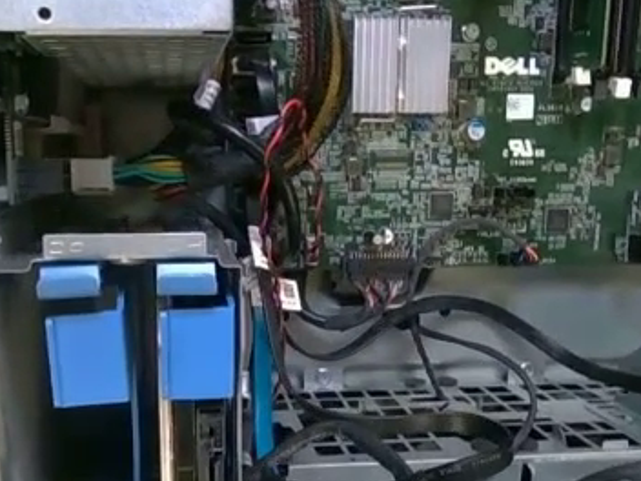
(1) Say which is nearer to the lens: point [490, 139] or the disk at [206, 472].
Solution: That's the disk at [206, 472].
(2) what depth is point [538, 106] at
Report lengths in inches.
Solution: 14.1 inches or so.
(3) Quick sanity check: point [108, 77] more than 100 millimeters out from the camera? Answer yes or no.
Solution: yes
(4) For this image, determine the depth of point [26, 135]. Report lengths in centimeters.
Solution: Around 20.2 centimeters.
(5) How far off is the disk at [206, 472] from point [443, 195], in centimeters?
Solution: It's about 19.3 centimeters.
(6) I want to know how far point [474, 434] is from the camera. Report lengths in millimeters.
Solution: It's 305 millimeters away.
